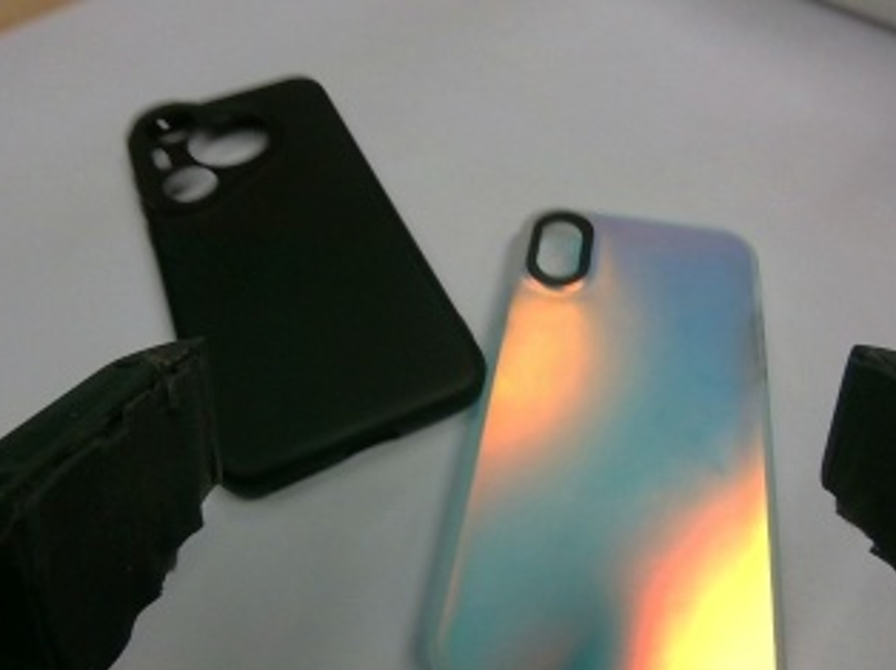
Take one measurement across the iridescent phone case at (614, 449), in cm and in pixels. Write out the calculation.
True span ≈ 7.5 cm
Edges: (477, 449), (766, 449)
Span in pixels = 766 - 477 = 289 px
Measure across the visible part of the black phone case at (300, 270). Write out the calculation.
True span ≈ 7.5 cm
Edges: (171, 313), (409, 235)
Span in pixels = sqrt((409 - 171)^2 + (313 - 235)^2) = 250 px
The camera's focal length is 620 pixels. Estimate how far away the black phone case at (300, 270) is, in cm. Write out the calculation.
Depth = focal length * true span / span in pixels = 620 * 7.5 / 250 = 18.6 cm
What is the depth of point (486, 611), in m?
0.141
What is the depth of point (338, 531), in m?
0.154
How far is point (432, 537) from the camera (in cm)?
15.3
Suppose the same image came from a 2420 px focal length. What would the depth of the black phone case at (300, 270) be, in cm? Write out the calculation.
Depth = focal length * true span / span in pixels = 2420 * 7.5 / 250 = 72.6 cm
